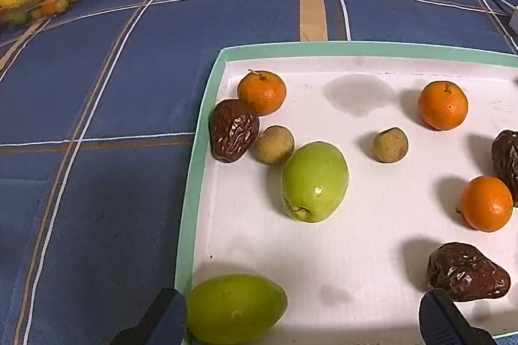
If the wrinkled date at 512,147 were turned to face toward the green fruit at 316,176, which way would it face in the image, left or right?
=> left
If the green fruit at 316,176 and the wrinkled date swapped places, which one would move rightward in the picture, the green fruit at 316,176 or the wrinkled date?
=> the green fruit
